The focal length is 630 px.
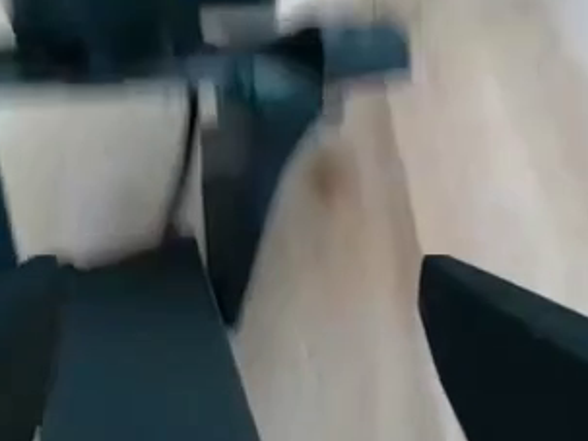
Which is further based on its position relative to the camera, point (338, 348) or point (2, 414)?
point (338, 348)

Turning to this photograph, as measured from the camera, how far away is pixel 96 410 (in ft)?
0.572

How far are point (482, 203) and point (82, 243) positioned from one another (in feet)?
0.484

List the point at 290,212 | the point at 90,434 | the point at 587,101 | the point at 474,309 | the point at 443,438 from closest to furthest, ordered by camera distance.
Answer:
the point at 474,309
the point at 90,434
the point at 443,438
the point at 290,212
the point at 587,101

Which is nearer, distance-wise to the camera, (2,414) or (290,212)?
(2,414)

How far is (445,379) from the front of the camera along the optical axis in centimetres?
10.5

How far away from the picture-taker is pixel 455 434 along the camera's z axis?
195mm

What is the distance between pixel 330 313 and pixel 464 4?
170 millimetres

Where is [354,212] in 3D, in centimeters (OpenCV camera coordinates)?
(2.1, -0.3, 23.7)

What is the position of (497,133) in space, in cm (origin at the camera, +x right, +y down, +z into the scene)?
(7.8, -3.5, 25.7)

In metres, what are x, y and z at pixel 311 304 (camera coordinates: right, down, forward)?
(0.005, 0.028, 0.216)

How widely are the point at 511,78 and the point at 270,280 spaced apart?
0.137 metres

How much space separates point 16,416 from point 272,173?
122 mm

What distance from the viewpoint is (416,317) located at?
0.214 metres

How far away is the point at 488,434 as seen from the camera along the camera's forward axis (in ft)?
0.311

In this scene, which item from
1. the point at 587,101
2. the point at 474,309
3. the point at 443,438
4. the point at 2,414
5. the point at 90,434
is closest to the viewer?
the point at 2,414

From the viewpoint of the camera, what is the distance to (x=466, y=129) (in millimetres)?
259

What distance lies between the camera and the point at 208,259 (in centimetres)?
20.9

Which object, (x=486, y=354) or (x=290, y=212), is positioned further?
(x=290, y=212)

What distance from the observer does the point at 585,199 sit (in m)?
0.240

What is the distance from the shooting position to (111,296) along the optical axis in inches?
7.78

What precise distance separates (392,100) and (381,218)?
0.060 m

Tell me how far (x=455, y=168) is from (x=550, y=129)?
43mm
